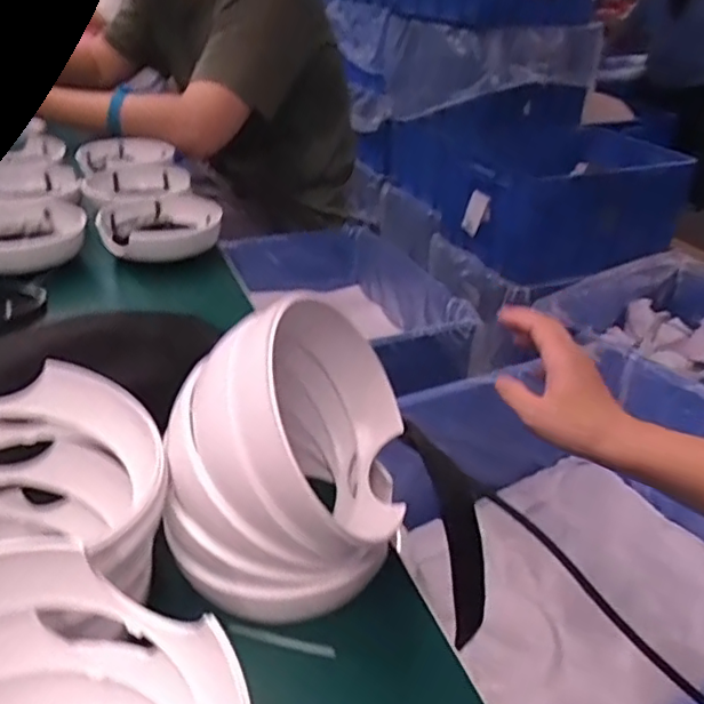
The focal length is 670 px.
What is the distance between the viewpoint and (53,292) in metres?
0.628

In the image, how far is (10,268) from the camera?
0.616 m

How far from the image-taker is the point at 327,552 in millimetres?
276

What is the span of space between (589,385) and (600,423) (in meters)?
0.030

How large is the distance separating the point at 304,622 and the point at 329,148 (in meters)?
1.144

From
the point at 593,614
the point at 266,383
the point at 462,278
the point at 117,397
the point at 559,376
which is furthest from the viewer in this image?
the point at 462,278

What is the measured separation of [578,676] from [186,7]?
122.3 cm

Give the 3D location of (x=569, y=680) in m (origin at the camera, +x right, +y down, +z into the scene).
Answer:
(0.221, 0.333, 0.676)

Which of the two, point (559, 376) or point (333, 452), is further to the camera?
point (559, 376)

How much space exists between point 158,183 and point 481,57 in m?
1.322

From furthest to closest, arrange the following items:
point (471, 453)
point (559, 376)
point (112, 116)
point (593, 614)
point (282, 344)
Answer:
1. point (112, 116)
2. point (471, 453)
3. point (593, 614)
4. point (559, 376)
5. point (282, 344)

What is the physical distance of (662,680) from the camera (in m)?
0.665

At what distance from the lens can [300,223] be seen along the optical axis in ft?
4.361

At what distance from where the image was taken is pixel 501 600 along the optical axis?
0.726 metres

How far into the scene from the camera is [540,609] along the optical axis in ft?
2.362

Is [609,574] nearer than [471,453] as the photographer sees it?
Yes

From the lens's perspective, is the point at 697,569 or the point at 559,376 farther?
the point at 697,569

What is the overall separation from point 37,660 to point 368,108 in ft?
8.570

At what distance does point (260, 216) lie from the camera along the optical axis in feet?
4.380

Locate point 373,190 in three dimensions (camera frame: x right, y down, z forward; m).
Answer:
(0.083, -0.634, 2.612)

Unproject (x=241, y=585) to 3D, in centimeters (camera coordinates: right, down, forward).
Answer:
(-4.8, 10.3, 29.3)

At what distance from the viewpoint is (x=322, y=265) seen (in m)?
1.221

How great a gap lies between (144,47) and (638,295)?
1.369 meters
